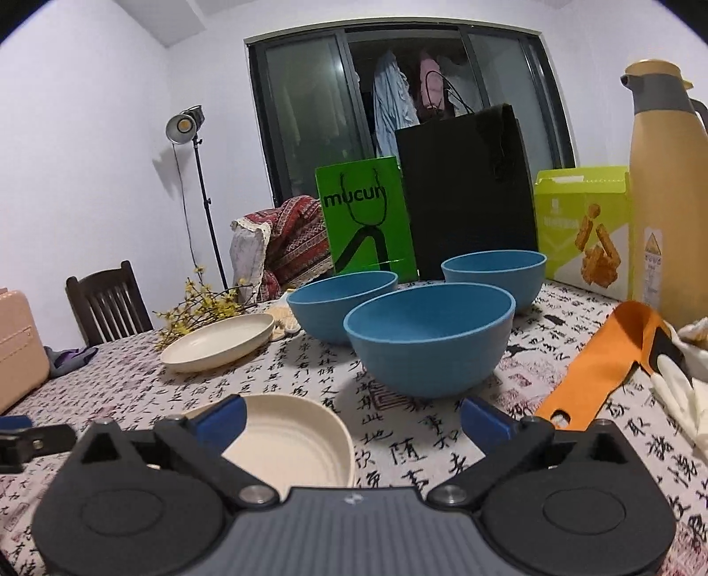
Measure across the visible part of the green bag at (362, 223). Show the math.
Physical size ≈ 17.3 cm
Opposite edges: (326, 230), (408, 216)
Size in the image = √((408 - 326)² + (230 - 216)²) = 83 px
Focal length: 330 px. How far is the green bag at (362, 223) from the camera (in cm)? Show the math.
Distance = focal length · physical size / size in the image = 330 · 17.3 / 83 = 68.8 cm
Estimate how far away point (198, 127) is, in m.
1.504
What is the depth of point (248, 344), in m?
0.441
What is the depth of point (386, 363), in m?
0.242
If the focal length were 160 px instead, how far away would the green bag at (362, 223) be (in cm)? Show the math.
Distance = focal length · physical size / size in the image = 160 · 17.3 / 83 = 33.3 cm
